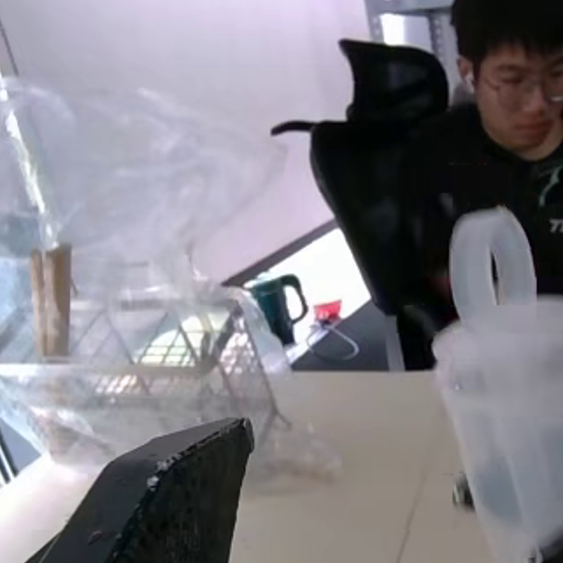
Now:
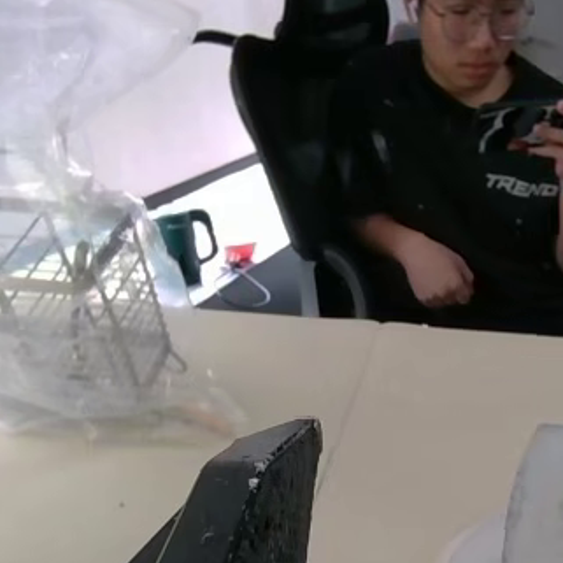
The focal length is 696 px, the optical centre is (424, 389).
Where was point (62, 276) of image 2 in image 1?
[187, 358]
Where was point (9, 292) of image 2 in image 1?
[150, 377]
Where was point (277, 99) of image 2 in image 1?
[352, 173]
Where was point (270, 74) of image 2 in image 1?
[345, 152]
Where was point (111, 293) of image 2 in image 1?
[228, 370]
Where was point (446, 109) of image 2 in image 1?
[506, 166]
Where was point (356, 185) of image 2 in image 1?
[429, 241]
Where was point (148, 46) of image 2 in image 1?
[247, 173]
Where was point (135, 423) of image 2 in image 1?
[253, 477]
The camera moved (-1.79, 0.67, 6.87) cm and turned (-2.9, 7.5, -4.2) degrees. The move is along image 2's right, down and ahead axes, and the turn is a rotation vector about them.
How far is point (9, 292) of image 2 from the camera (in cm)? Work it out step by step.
Same point in image 1: (150, 377)
Lens distortion: too large to triangulate
Depth ≈ 39.8 cm
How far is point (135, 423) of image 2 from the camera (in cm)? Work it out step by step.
Same point in image 1: (253, 477)
Lens distortion: small
Without the rotation = (253, 477) rotated by (2.9, -7.5, 4.2) degrees = (149, 428)
Disparity in x = 149 - 135 = 14 px
Pixels from centre = 149 - 424 = -275 px
Depth = (focal length × move right - pixels from centre × move ahead) / disparity = (696 × (-1.79) - (-275) × 6.87) / 14 = (-1245.84 - (-1889.25)) / 14 = 643.41 / 14 = 46.0 cm
